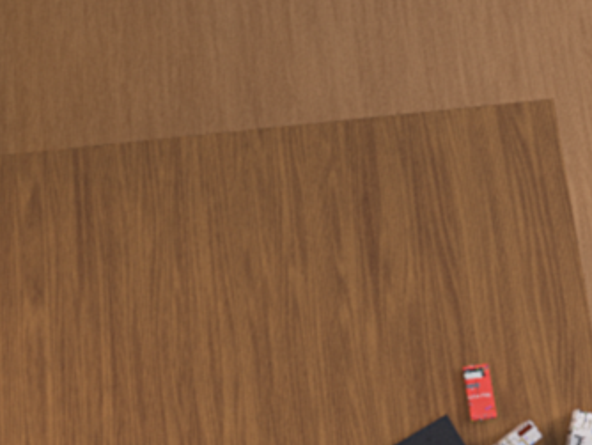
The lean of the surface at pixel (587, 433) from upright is 90 degrees.
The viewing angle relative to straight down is 16 degrees.
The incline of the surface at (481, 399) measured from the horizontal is 0 degrees.
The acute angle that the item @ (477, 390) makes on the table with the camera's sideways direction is 83 degrees.
